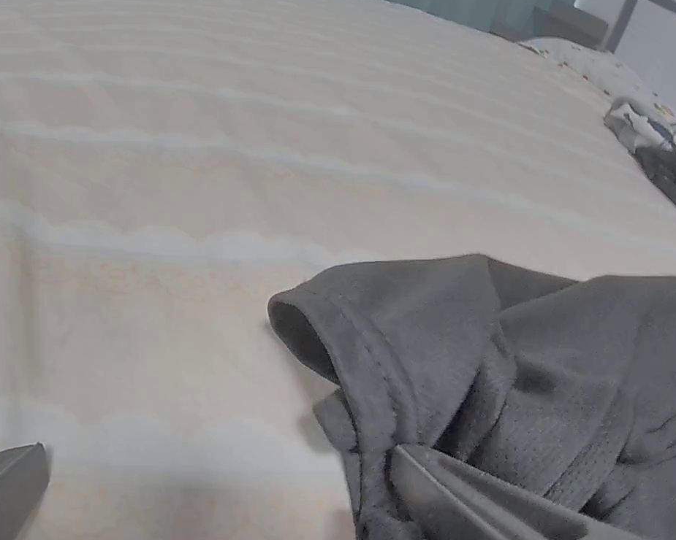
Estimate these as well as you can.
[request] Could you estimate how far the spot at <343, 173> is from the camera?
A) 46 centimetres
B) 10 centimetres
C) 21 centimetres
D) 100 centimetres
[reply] C) 21 centimetres
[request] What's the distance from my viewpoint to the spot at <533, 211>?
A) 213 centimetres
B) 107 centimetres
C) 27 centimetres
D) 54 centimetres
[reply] C) 27 centimetres
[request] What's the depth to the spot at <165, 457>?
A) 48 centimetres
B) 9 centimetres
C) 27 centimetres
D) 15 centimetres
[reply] B) 9 centimetres
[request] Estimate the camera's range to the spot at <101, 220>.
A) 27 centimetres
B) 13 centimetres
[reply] B) 13 centimetres
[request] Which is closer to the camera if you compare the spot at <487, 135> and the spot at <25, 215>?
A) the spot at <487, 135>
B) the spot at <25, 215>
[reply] B) the spot at <25, 215>
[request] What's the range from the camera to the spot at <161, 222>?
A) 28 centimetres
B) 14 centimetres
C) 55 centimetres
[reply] B) 14 centimetres
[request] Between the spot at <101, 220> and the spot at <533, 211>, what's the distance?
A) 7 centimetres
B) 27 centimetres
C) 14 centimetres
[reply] B) 27 centimetres
